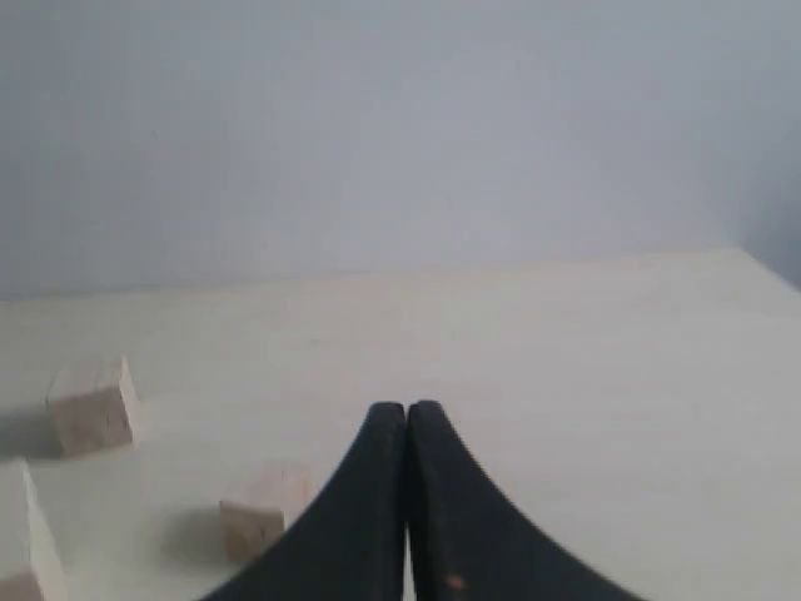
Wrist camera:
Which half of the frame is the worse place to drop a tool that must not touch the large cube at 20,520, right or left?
Left.
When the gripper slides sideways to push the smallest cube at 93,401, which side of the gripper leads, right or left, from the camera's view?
Left.
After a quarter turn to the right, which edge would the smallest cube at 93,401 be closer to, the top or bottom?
Top.
